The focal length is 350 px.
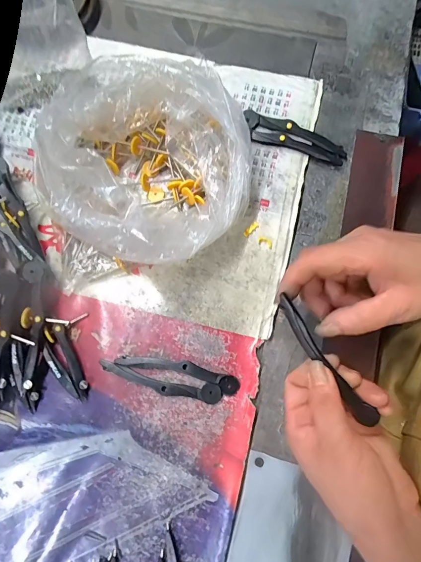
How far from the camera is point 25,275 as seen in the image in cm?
30.9

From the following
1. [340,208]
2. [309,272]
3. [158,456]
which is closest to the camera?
[309,272]

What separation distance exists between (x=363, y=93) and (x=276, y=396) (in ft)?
1.053

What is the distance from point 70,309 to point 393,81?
1.321 feet

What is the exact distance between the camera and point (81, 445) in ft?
1.003

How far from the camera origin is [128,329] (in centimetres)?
32.7

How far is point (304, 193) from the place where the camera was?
344 millimetres

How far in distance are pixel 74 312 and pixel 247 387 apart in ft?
0.572

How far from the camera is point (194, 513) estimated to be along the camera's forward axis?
294 millimetres

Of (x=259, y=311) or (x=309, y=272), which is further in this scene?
(x=259, y=311)

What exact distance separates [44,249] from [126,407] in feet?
0.563

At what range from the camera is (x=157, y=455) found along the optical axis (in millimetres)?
304

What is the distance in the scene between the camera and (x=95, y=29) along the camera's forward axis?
38.7 centimetres

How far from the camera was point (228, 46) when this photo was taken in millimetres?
374

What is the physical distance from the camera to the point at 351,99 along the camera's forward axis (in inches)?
14.23

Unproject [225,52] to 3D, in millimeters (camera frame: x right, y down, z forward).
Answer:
(16, -244, 373)

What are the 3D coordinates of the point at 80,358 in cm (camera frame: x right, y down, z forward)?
(-12.0, 7.2, 31.9)

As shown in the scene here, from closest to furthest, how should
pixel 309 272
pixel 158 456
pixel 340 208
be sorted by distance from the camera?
pixel 309 272
pixel 158 456
pixel 340 208

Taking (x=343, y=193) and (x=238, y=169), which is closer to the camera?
(x=238, y=169)

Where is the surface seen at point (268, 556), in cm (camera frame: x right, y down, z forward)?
(4.7, 22.3, 28.0)

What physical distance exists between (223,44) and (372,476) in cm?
41.9

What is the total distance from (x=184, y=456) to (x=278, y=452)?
83 millimetres

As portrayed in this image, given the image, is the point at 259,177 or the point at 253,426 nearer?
the point at 253,426
